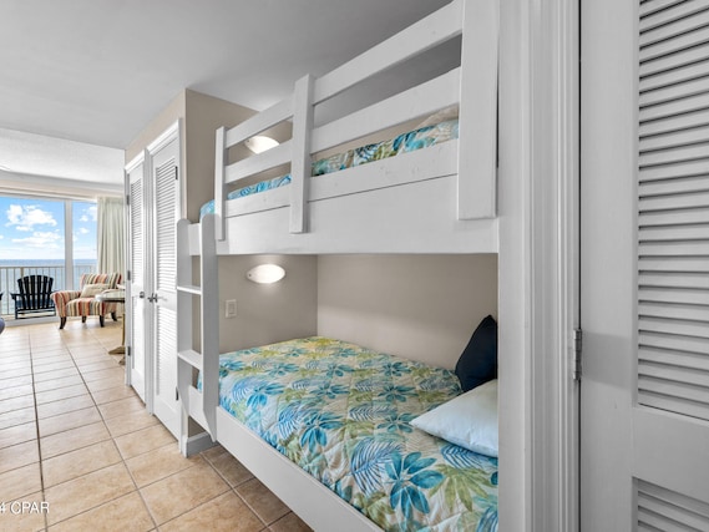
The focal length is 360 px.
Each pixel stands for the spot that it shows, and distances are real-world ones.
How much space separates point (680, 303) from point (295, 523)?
1.83 m

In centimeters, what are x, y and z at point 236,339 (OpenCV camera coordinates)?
(-85, 53, 259)

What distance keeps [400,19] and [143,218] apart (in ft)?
8.22

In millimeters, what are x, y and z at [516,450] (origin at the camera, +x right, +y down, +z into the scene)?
(358, 407, 792)

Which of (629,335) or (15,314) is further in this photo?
(15,314)

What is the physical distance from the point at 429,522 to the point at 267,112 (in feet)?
5.24

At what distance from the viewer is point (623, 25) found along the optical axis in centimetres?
69

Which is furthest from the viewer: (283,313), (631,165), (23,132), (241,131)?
(23,132)

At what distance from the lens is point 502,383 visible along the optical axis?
32.1 inches

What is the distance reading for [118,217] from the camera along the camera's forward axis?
7.26 metres

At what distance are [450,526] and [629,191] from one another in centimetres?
90

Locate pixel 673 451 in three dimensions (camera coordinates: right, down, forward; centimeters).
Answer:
(58, 34, 64)

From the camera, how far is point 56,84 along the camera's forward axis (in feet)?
7.79

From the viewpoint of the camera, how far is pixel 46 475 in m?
2.10

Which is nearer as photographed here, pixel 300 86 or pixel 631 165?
pixel 631 165

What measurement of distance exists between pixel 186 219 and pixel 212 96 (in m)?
0.91

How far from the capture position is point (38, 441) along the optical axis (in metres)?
2.48

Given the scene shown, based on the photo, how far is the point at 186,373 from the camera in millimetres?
2279

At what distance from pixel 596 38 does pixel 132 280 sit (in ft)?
12.3

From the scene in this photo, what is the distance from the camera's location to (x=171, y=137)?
2.59m

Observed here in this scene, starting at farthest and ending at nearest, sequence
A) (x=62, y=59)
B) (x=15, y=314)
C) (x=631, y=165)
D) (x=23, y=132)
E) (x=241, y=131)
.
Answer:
(x=15, y=314) > (x=23, y=132) > (x=62, y=59) > (x=241, y=131) > (x=631, y=165)

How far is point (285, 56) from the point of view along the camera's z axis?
79.7 inches

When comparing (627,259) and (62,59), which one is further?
(62,59)
